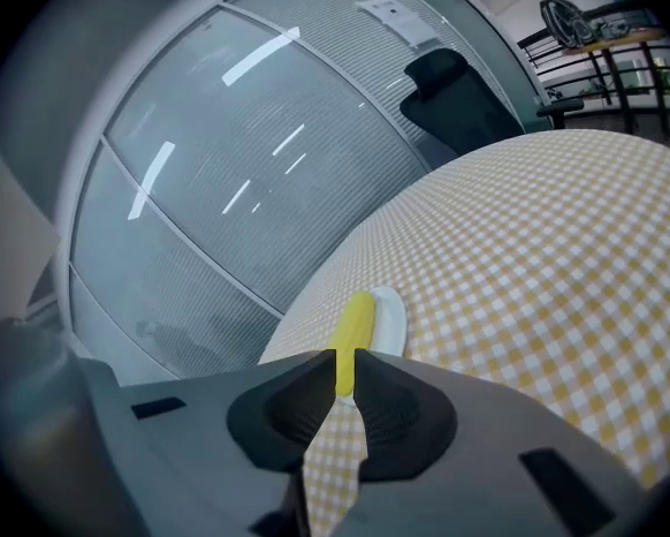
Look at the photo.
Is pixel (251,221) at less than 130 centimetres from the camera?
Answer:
yes
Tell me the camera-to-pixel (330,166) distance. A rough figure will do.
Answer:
68 centimetres
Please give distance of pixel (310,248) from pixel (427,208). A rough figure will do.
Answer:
54 centimetres
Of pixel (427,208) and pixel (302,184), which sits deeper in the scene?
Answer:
pixel (302,184)
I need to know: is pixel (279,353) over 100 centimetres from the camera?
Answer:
no
